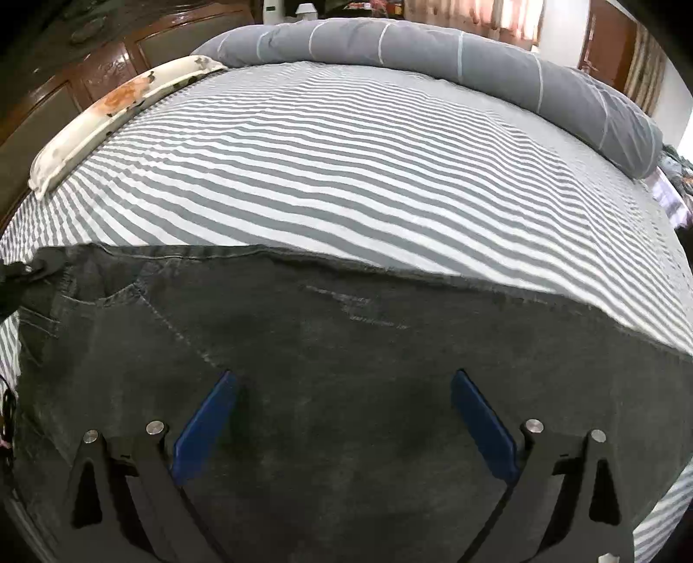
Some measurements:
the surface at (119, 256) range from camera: 16 centimeters.
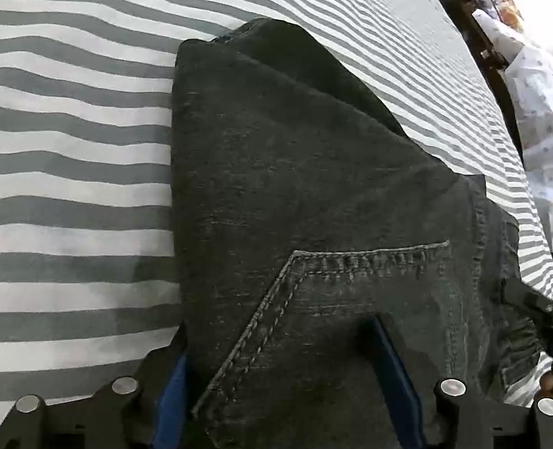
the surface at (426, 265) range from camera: 15 centimeters.
